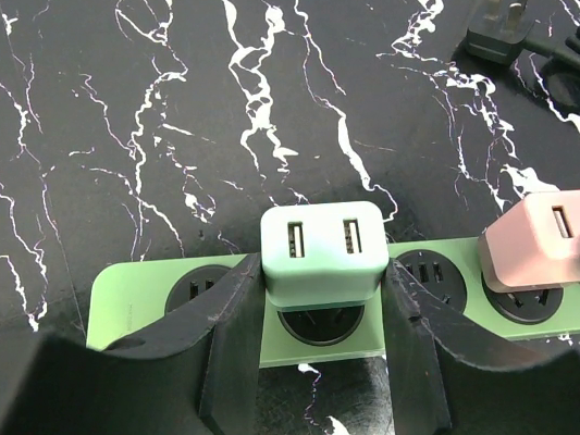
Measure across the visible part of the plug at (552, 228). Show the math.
Physical size ~ 3.5 cm
Edges: (549, 193), (559, 286)
Apparent size = sqrt((559 - 549)**2 + (286 - 193)**2) = 94 px
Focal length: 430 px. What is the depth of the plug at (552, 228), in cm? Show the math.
Depth = focal length * physical size / apparent size = 430 * 3.5 / 94 = 16.0 cm
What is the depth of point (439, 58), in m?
0.271
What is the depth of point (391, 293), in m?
0.124
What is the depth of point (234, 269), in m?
0.128
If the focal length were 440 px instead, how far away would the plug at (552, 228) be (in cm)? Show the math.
Depth = focal length * physical size / apparent size = 440 * 3.5 / 94 = 16.4 cm
